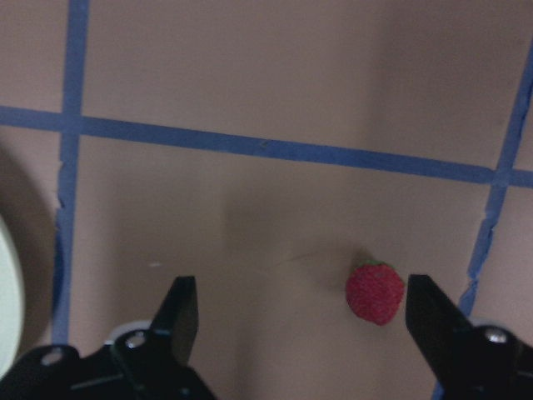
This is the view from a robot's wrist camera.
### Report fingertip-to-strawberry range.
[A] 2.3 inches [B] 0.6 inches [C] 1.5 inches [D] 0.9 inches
[A]

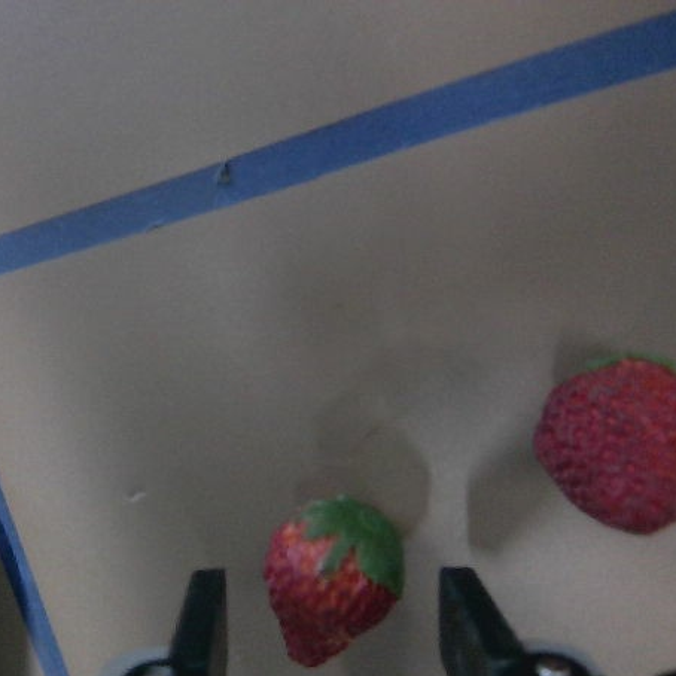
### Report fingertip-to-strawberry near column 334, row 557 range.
0.7 inches

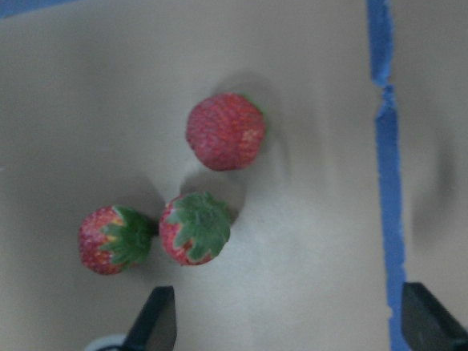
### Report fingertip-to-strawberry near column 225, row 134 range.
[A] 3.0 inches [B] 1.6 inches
[A]

